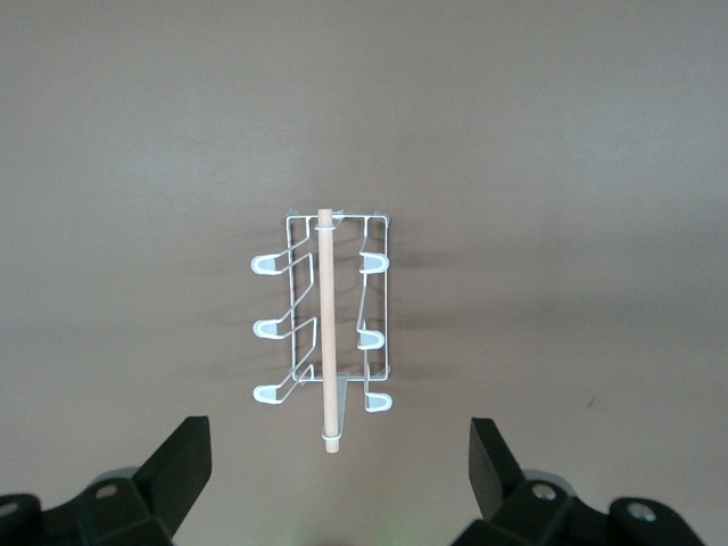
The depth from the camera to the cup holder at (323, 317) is 431 mm.
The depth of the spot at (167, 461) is 119 mm.
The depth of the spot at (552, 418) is 638 mm.
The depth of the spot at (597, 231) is 589 mm.
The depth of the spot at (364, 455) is 651 mm.
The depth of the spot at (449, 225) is 589 mm.
